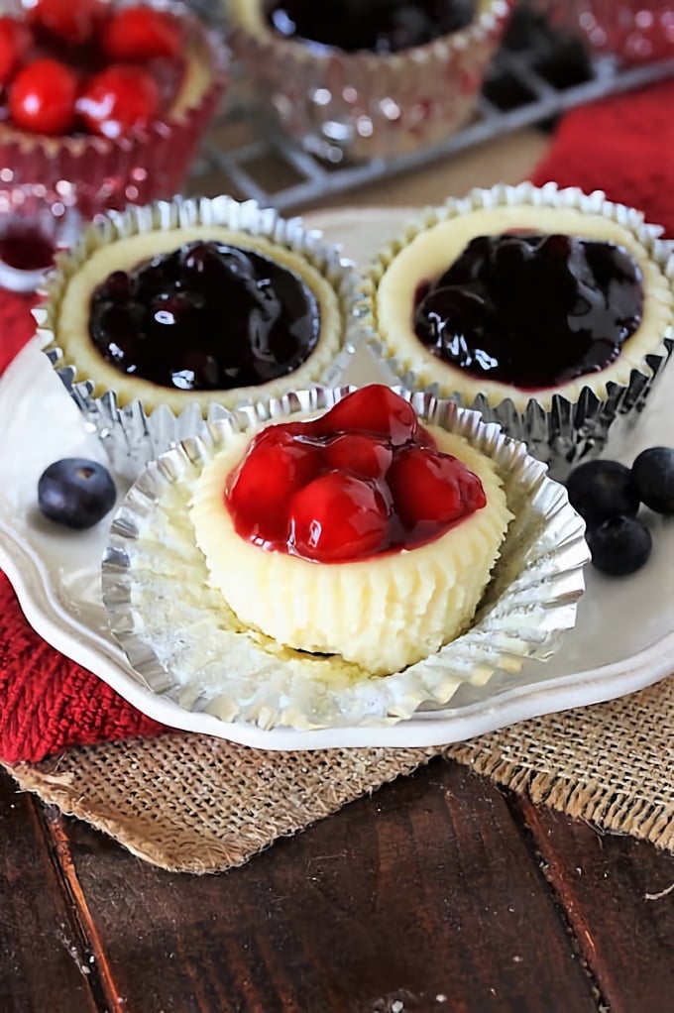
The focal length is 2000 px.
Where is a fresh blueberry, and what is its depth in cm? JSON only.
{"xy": [76, 493], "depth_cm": 44.3}
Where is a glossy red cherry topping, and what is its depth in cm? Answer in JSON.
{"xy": [350, 484], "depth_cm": 38.7}
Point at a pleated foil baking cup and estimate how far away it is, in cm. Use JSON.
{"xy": [309, 683], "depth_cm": 39.7}
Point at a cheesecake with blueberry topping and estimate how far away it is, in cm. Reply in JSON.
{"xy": [198, 307], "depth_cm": 44.3}
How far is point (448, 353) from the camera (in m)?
0.449
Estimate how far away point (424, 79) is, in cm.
56.6
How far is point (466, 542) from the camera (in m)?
0.399
